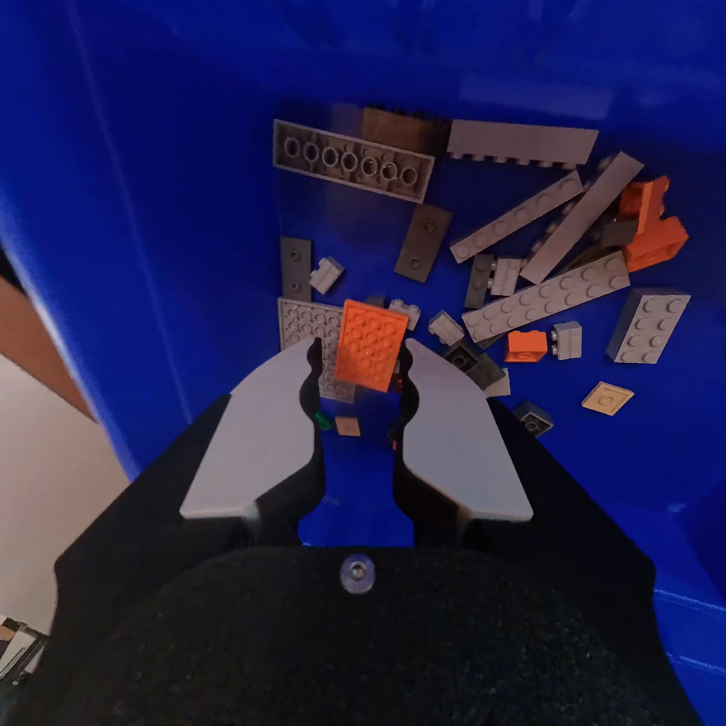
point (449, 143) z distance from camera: 0.112 m
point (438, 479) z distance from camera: 0.068 m
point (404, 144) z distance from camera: 0.116 m
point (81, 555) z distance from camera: 0.054 m
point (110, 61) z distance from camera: 0.069 m
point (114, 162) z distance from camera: 0.076 m
